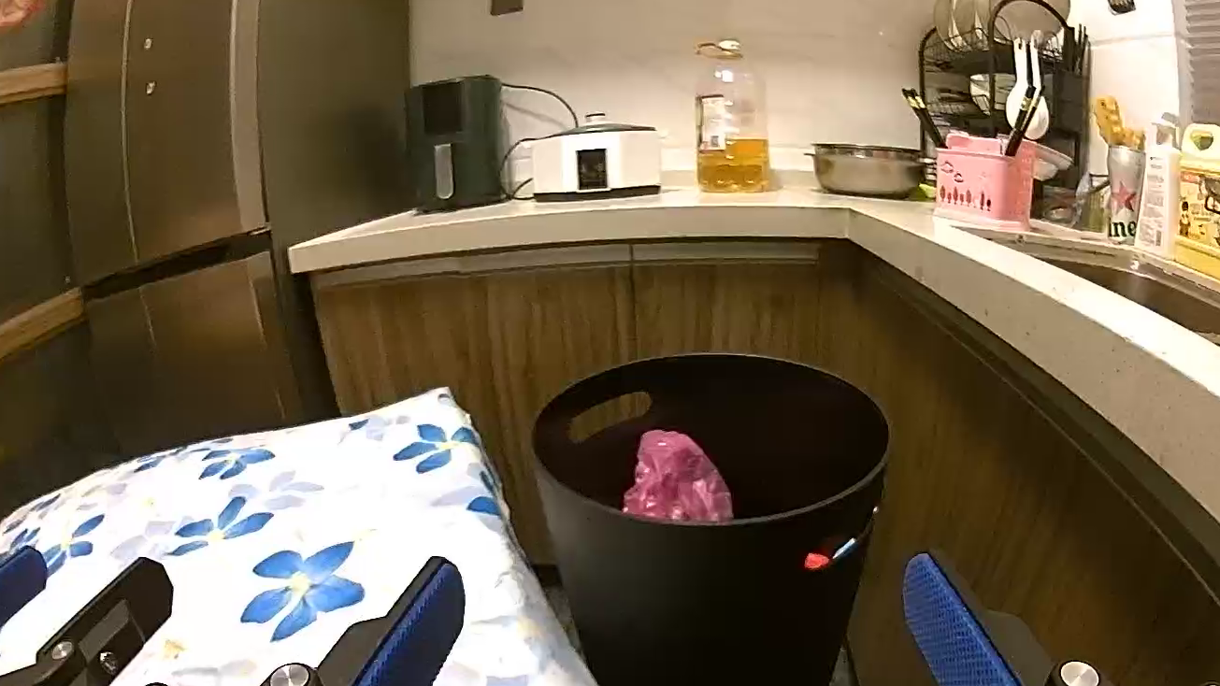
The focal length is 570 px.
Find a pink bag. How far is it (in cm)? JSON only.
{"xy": [679, 483], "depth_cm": 42.7}
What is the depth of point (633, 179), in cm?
105.8
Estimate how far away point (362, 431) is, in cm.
53.7
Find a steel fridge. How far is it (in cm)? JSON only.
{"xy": [248, 78], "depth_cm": 62.4}
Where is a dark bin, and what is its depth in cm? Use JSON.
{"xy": [710, 631], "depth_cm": 28.5}
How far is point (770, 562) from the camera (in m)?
0.266
